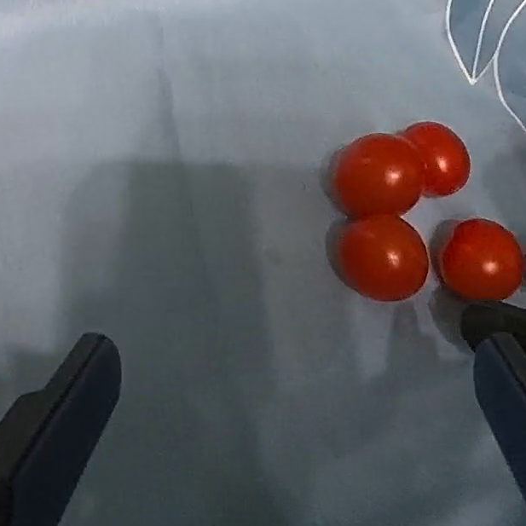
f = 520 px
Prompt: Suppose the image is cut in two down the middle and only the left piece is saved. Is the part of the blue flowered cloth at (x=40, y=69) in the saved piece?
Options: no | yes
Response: yes

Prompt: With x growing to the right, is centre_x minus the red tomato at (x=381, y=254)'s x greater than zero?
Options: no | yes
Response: no

